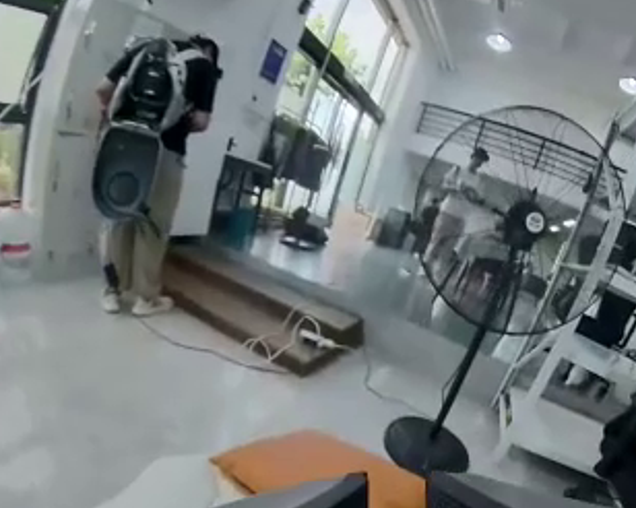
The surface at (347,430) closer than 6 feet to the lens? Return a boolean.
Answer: true
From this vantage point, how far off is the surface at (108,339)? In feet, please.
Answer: about 5.1 feet
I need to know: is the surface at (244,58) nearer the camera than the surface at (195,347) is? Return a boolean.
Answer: false
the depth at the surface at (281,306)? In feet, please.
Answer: about 6.9 feet
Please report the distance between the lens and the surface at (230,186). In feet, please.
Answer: about 12.1 feet
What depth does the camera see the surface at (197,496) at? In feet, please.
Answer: about 2.0 feet
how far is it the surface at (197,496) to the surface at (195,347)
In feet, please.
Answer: about 3.7 feet
